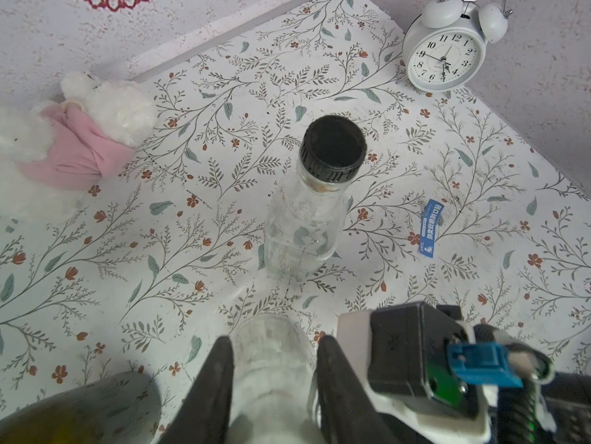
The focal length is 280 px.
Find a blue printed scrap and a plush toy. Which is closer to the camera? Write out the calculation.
Blue printed scrap: at (432, 212), depth ~ 38.4 cm
Plush toy: at (30, 165), depth ~ 29.3 cm
Compare the depths: 29.3 < 38.4
Answer: plush toy
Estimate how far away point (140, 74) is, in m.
0.458
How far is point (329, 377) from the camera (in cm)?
7.4
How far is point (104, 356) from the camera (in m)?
0.314
